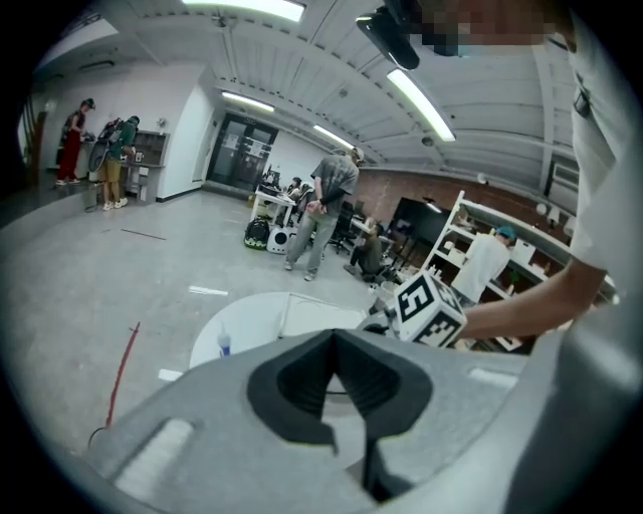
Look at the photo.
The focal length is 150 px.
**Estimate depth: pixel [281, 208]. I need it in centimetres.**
About 317.2 centimetres.

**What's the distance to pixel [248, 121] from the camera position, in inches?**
About 130.9 inches.

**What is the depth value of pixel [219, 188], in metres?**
About 3.769 metres.

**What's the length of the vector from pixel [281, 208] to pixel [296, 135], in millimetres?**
About 2554 millimetres.

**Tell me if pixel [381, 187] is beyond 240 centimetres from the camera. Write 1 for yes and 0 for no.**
1

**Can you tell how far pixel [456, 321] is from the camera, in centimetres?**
About 13.5 centimetres.

